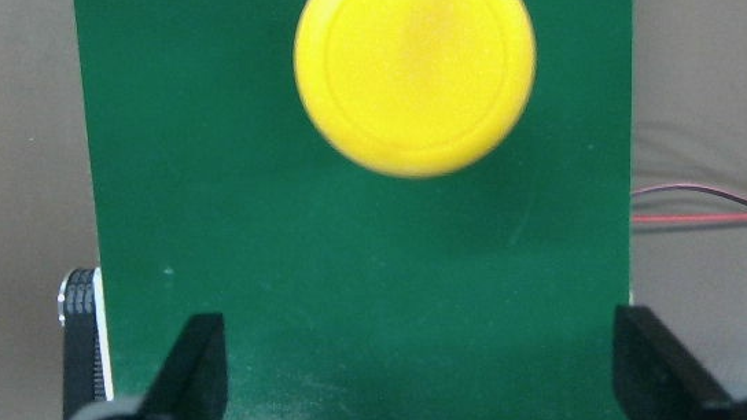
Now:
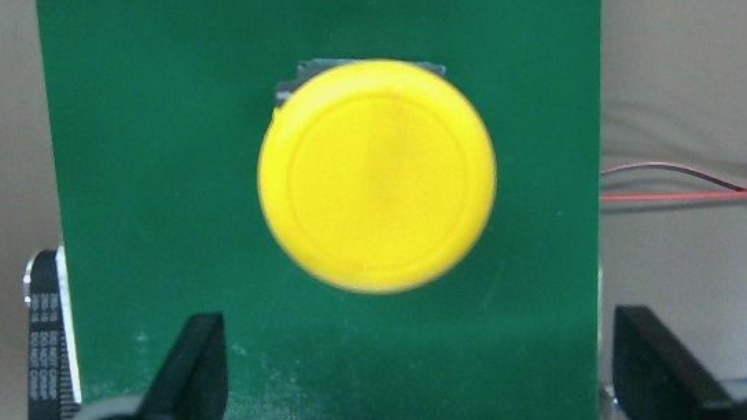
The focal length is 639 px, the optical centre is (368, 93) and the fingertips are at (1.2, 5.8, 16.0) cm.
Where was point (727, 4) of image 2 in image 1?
out of view
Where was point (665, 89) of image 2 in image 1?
[692, 110]
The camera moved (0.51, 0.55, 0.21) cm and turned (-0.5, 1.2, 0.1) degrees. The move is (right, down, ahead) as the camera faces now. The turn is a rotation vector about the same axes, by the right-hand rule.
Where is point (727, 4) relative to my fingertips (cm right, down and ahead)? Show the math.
Match in image 1: out of view, so can't triangulate
Estimated depth: about 24.6 cm
Right of the camera = (x - centre x) * depth / focal length = (727 - 368) * 24.6 / 639 = 13.8 cm
Down from the camera = (y - centre y) * depth / focal length = (4 - 93) * 24.6 / 639 = -3.4 cm
From the fingertips = (right, down, depth) - fingertips = (13.8, -3.4, 24.6) - (1.2, 5.8, 16.0) = (12.6, -9.2, 8.6) cm
Between the fingers? no
